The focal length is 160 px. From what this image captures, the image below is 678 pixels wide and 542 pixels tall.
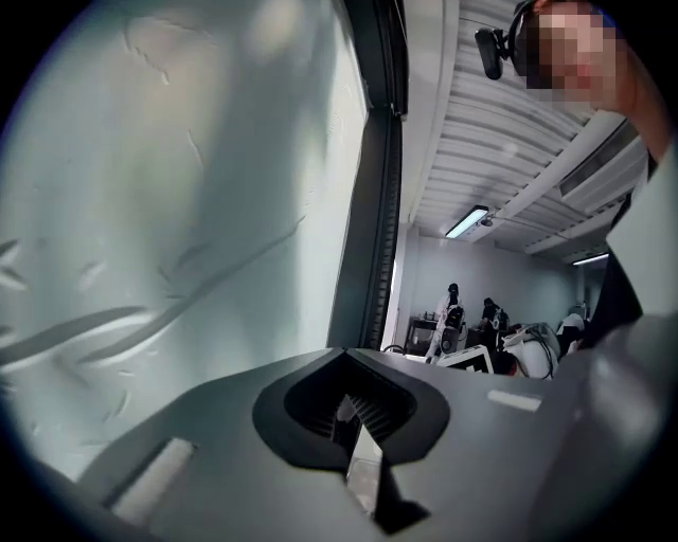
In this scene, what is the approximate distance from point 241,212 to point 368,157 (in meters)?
0.331

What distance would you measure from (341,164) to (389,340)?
122.17 inches

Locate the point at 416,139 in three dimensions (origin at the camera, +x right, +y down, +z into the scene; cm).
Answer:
(71.2, -122.0, 116.8)

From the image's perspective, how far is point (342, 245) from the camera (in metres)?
0.290

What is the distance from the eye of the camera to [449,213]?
2.478 m

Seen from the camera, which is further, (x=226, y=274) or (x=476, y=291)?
(x=476, y=291)

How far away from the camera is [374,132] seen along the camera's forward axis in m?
0.319

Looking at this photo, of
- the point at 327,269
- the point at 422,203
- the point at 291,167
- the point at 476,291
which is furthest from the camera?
the point at 476,291

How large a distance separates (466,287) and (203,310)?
4.231m

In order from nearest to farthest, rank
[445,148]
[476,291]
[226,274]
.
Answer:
1. [226,274]
2. [445,148]
3. [476,291]

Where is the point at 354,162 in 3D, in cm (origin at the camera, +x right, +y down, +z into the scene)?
(2.9, -23.0, 30.6)

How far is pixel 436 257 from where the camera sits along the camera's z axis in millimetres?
3277

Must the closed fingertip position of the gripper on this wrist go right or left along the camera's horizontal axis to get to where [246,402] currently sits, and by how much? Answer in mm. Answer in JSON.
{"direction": "left", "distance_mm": 44}

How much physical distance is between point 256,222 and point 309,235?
8.0 centimetres

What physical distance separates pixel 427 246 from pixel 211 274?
3890 mm

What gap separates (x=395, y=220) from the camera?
0.971 ft

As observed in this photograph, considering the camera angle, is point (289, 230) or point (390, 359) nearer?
point (390, 359)

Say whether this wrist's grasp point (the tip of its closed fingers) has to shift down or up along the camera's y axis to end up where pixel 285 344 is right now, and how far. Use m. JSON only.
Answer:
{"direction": "down", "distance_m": 0.028}

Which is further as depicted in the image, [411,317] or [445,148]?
[411,317]

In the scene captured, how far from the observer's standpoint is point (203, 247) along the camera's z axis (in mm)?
69

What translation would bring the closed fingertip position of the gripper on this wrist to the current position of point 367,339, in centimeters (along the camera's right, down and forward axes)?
(3.9, 7.3, 16.2)

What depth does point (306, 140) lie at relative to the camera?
0.445 ft

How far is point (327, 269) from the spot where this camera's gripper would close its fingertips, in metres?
0.149

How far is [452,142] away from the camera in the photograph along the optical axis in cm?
120.3

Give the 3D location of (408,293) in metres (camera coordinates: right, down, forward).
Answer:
(1.406, 0.516, 3.160)

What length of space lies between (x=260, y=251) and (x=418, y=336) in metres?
3.619

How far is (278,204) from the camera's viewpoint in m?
0.120
